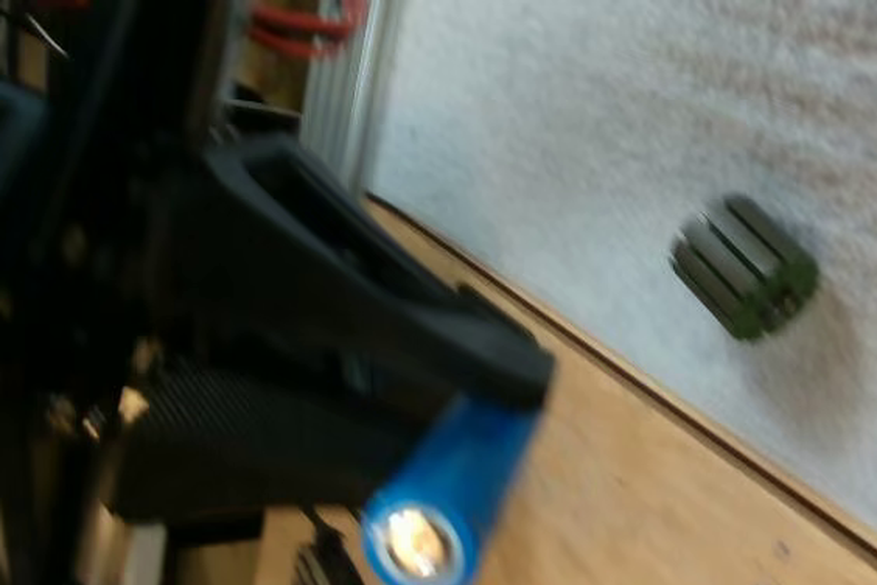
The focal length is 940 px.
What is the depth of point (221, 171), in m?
0.16
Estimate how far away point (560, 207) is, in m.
0.48
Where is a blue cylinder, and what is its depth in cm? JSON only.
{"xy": [447, 493], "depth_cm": 14.6}
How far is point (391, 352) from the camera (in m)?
0.17
